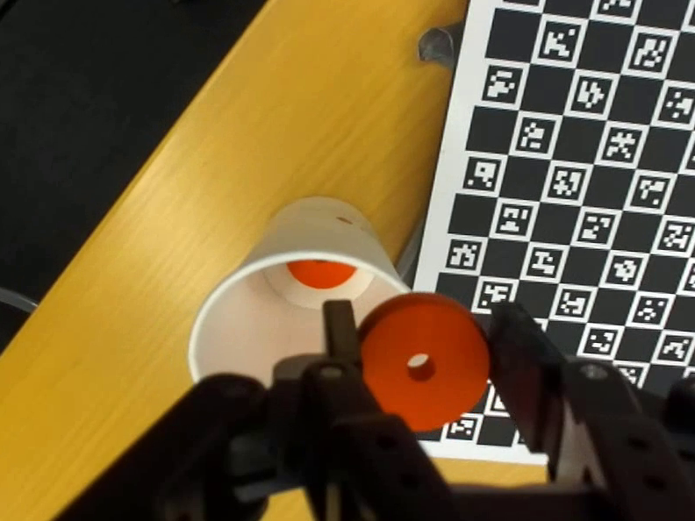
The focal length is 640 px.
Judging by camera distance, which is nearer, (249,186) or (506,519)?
(506,519)

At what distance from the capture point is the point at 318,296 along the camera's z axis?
33.2cm

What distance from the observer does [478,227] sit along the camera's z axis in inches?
12.05

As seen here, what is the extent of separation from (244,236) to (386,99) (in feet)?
0.32

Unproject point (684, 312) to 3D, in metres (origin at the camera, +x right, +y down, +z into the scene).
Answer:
(0.168, 0.026, 0.334)

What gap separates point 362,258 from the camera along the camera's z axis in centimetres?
22.1

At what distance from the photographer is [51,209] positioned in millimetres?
1360

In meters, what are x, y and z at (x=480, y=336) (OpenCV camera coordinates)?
(0.034, 0.019, 0.166)

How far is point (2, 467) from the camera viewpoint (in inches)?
15.18

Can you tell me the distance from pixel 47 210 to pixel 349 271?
123.2 cm

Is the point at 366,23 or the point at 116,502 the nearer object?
the point at 116,502

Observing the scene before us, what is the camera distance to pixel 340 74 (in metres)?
0.30

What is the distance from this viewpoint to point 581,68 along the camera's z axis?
281mm

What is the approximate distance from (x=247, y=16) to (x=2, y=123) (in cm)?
55.7

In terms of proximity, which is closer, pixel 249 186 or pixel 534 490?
pixel 534 490

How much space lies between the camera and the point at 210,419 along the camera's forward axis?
10.8 cm

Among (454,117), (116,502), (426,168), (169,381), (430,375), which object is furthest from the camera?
(169,381)

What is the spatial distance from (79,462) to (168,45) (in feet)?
3.35

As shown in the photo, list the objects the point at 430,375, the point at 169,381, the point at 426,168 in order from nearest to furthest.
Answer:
the point at 430,375 → the point at 426,168 → the point at 169,381

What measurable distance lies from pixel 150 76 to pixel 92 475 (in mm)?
1026

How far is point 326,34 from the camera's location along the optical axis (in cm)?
28.9

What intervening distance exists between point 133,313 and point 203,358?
0.13 metres

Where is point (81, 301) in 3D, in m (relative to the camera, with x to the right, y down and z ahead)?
(-0.145, 0.022, 0.341)
